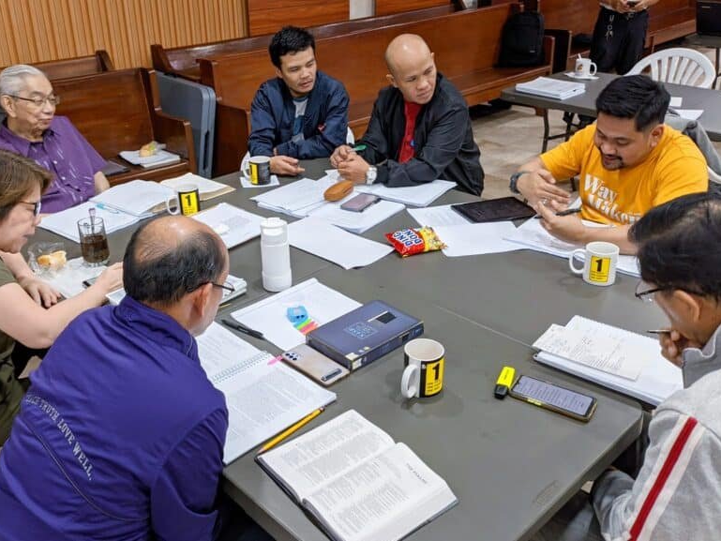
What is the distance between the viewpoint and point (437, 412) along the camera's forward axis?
54.2 inches

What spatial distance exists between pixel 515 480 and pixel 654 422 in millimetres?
267

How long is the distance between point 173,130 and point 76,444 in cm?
312

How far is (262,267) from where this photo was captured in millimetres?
2015

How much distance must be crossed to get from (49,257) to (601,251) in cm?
166

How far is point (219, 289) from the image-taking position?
52.9 inches

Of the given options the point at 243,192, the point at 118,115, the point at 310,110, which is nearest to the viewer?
the point at 243,192

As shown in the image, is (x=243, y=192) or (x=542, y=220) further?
(x=243, y=192)

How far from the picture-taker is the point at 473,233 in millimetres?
2199

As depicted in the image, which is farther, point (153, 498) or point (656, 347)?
point (656, 347)

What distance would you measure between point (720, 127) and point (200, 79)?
2934mm

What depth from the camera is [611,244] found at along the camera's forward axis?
1931 mm

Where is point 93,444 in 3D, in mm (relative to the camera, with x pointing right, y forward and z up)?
(-455, 1108, -297)

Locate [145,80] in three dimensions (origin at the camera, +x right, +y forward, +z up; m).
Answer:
(-1.32, 4.01, 1.17)

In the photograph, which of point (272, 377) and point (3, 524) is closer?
point (3, 524)

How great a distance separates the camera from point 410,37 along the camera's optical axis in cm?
270

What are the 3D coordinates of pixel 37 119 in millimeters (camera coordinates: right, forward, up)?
(-1371, 2745, 640)

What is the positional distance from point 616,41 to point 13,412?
4.89 metres

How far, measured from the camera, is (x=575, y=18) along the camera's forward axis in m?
7.21

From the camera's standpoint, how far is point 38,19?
13.5ft

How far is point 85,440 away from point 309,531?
41 centimetres

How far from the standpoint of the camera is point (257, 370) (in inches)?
59.2

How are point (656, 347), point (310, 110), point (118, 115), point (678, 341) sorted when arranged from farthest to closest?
point (118, 115) → point (310, 110) → point (656, 347) → point (678, 341)
